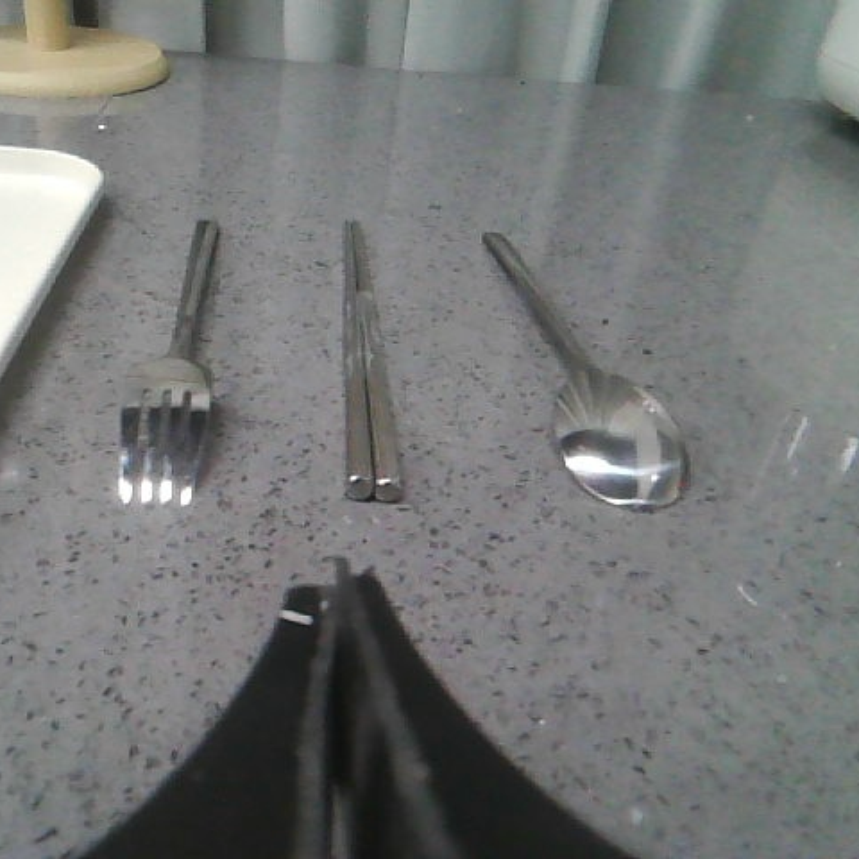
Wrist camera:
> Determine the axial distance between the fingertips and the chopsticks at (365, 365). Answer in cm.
16.6
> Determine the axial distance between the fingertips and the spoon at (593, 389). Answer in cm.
16.3
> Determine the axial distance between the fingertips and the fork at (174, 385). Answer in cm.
12.6
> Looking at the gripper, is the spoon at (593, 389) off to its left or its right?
right
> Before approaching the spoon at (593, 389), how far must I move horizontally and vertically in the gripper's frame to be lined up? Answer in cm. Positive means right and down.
(8.0, 2.0)
